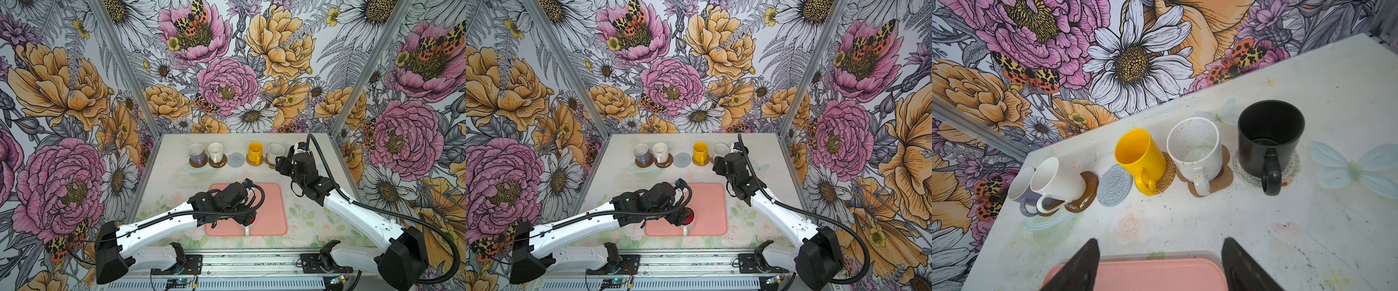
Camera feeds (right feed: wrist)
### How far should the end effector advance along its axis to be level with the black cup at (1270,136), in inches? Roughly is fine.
8 inches in the pointing direction.

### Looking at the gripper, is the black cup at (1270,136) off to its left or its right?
Right, no doubt.

